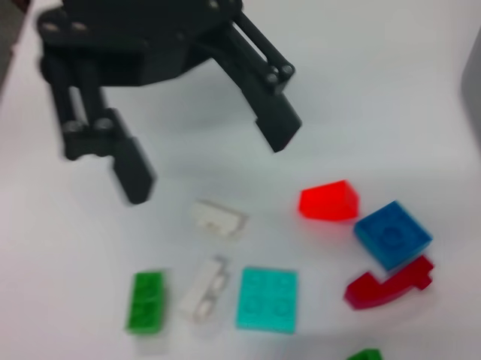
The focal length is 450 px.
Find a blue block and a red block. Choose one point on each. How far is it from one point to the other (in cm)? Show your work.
Blue block: at (391, 235), depth ~ 26.9 cm
Red block: at (331, 202), depth ~ 27.6 cm
Gap across the image ~ 3.9 cm
Depth gap = 27.6 - 26.9 = 0.7 cm
Total distance = sqrt(gap across the image**2 + depth gap**2) = sqrt(3.9**2 + 0.7**2) = 4.0 cm
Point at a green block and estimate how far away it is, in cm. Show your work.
Position in the image: (147, 300)
Edges: (143, 334), (149, 272)
Apparent span = sqrt((149 - 143)**2 + (334 - 272)**2) = 62 px
Real span ~ 3.3 cm
Distance = focal length * real span / apparent span = 450 * 3.3 / 62 = 24.0 cm
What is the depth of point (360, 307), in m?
0.251
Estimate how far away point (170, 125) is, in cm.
34.5
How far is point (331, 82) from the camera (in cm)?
36.6
